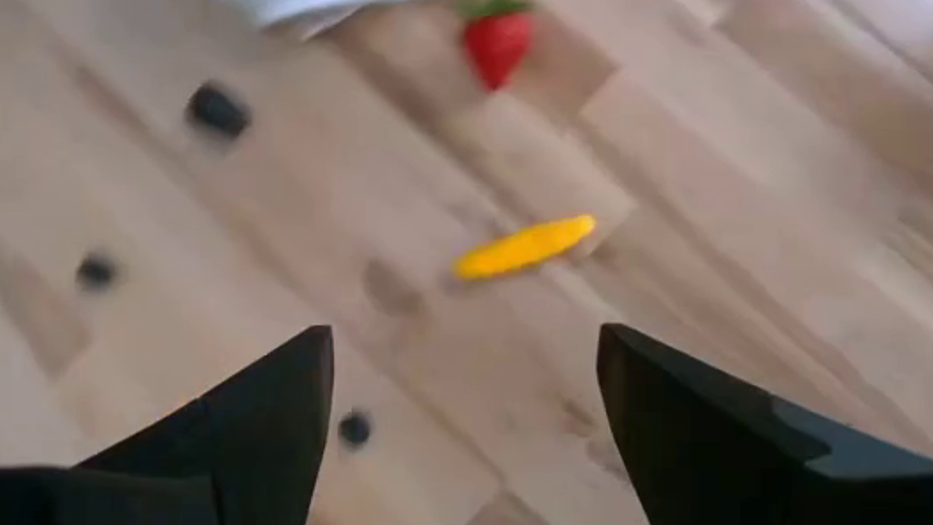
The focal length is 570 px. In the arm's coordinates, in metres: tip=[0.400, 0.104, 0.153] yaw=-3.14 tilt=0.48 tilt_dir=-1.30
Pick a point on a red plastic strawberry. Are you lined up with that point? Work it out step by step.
Red plastic strawberry: at (500, 27)
Going straight down, the gripper lands at: (489, 322)
Gap right in the picture ≈ 0.007 m
Gap up in the picture ≈ 0.129 m
Picture right, in the arm's axes = (cos(yaw), sin(yaw)) = (cos(-3.14), sin(-3.14)) = (-1.000, -0.002)
Picture up, in the arm's axes = (-sin(yaw), cos(yaw)) = (0.002, -1.000)
Move = gap right × picture right + gap up × picture up = 0.007 × (-1.000, -0.002) + 0.129 × (0.002, -1.000) = (-0.007, -0.129) m
New position = tip + move = (0.400, 0.104) + (-0.007, -0.129) = (0.393, -0.025) m
Distance to move = √((-0.007)² + (-0.129)²) = 0.129 m
Lined up (within 0.02 m)? 0.129 ≥ 0.02, so no
